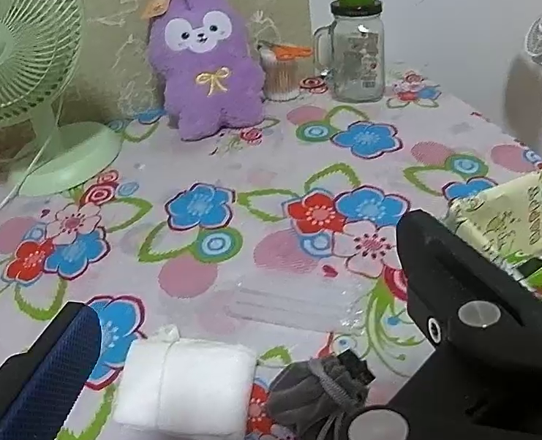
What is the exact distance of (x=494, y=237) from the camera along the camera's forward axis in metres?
0.290

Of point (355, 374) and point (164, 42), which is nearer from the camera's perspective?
point (355, 374)

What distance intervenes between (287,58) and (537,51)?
47.6 centimetres

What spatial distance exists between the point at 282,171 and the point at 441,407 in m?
0.452

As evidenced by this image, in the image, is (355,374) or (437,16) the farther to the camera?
(437,16)

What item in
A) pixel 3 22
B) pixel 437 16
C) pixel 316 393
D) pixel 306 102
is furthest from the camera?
pixel 437 16

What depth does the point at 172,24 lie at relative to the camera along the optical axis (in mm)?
558

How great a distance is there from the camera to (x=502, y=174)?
1.470 ft

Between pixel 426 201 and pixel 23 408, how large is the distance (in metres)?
0.411

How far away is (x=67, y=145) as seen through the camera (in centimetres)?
57.7

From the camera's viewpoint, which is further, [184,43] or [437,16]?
[437,16]

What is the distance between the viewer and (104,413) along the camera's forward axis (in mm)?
287

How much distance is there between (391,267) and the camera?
1.209ft

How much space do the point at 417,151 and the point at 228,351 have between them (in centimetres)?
33.4

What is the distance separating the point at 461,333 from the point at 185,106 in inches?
21.50

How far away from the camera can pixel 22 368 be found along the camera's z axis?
84 mm

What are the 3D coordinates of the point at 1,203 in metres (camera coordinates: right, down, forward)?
(-0.350, -0.014, 0.511)

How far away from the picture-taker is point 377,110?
59.4cm

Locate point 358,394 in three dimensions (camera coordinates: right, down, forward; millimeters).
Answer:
(52, 107, 258)

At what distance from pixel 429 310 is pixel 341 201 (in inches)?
14.44

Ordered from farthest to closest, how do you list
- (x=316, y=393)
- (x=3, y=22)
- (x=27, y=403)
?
(x=3, y=22), (x=316, y=393), (x=27, y=403)

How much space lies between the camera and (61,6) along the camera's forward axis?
1.292ft

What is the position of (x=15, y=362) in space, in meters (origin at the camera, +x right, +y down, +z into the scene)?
(-0.057, 0.033, 0.086)
